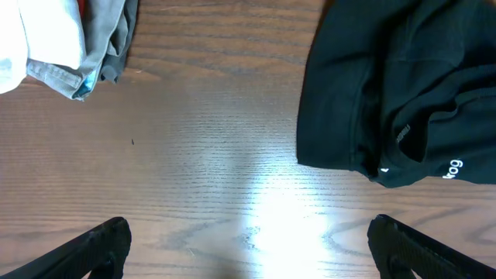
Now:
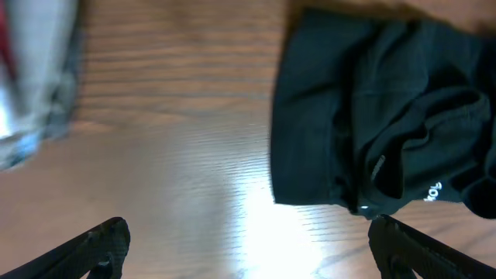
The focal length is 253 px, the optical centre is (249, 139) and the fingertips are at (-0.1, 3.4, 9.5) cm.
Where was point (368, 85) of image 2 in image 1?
[402, 53]
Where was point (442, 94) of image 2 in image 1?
[479, 71]
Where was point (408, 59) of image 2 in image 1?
[446, 29]
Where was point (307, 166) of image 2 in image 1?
[332, 131]
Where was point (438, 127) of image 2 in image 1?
[468, 104]
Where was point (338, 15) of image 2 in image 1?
out of view
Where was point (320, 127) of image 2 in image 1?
[350, 94]
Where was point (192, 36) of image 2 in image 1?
out of view
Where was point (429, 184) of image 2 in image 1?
[451, 160]
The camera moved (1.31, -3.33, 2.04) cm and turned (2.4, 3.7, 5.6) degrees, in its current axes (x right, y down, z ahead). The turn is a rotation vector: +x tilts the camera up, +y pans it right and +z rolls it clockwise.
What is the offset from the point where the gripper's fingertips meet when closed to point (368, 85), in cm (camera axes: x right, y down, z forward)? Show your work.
Same point in image 1: (402, 53)
Lens distortion: small
With the camera's turn undone = (402, 53) rotated by (-2.4, -3.7, -5.6) degrees = (371, 54)
Parallax in y = 54 - 85 = -31 px
Pixels from centre = 54 - 139 = -85 px
Depth = (focal length * move down - pixels from centre * move ahead) / parallax = (253 * (-3.33) - (-85) * 2.04) / (-31) = (-842.49 - (-173.4)) / (-31) = -669.09 / (-31) = 21.6 cm
Right of the camera = (x - centre x) * depth / focal length = (368 - 249) * 21.6 / 253 = 10.2 cm
Down from the camera = (y - centre y) * depth / focal length = (85 - 139) * 21.6 / 253 = -4.6 cm
Offset = (right, down, depth) - fingertips = (10.2, -4.6, 21.6) - (-0.1, 3.4, 9.5) = (10.3, -8.0, 12.1) cm
Between the fingers? no
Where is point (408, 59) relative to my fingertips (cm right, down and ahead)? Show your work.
Same point in image 1: (446, 29)
Lens distortion: small
With the camera's turn undone = (446, 29) rotated by (-2.4, -3.7, -5.6) degrees = (408, 29)
Parallax in y = 29 - 59 = -30 px
Pixels from centre = 29 - 139 = -110 px
Depth = (focal length * move down - pixels from centre * move ahead) / parallax = (253 * (-3.33) - (-110) * 2.04) / (-30) = (-842.49 - (-224.4)) / (-30) = -618.09 / (-30) = 20.6 cm
Right of the camera ≈ 13.1 cm
Down from the camera ≈ -6.6 cm
Offset = (right, down, depth) - fingertips = (13.1, -6.6, 20.6) - (-0.1, 3.4, 9.5) = (13.2, -10.0, 11.1) cm
Between the fingers? no
